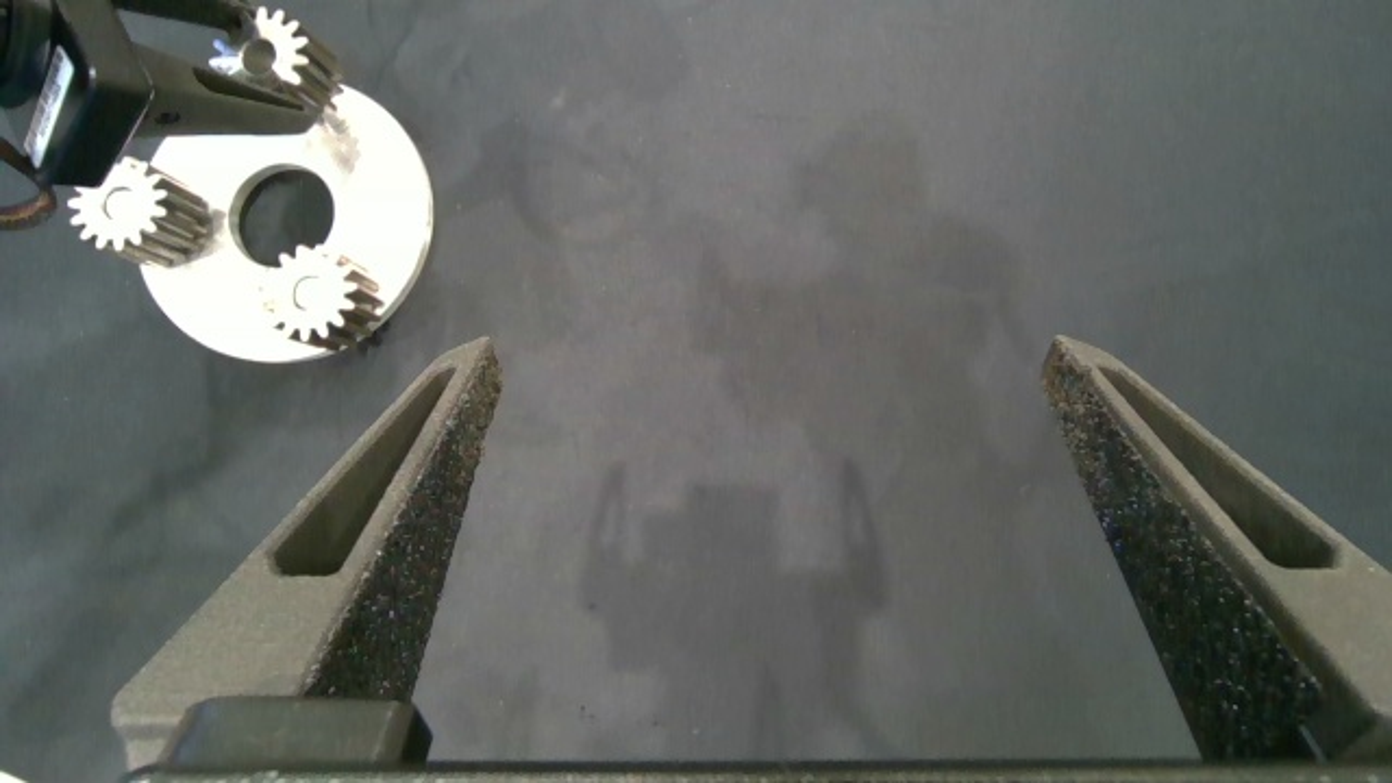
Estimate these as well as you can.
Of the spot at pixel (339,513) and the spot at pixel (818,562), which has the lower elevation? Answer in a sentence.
Of the spot at pixel (339,513) and the spot at pixel (818,562), the spot at pixel (818,562) is lower.
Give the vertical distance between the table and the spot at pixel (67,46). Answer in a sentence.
Measured up from the table, the spot at pixel (67,46) is at 141 millimetres.
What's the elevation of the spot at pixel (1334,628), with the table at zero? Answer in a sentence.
Relative to the table, the height of the spot at pixel (1334,628) is 250 millimetres.
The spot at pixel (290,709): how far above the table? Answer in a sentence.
Measured up from the table, the spot at pixel (290,709) is at 257 millimetres.
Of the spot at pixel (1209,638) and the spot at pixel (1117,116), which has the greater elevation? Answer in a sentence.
The one that's higher is the spot at pixel (1209,638).
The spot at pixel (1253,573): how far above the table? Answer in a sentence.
Relative to the table, the height of the spot at pixel (1253,573) is 243 millimetres.
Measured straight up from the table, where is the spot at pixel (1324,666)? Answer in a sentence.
Measured up from the table, the spot at pixel (1324,666) is at 251 millimetres.
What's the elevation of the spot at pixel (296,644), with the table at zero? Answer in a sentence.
Measured up from the table, the spot at pixel (296,644) is at 251 millimetres.
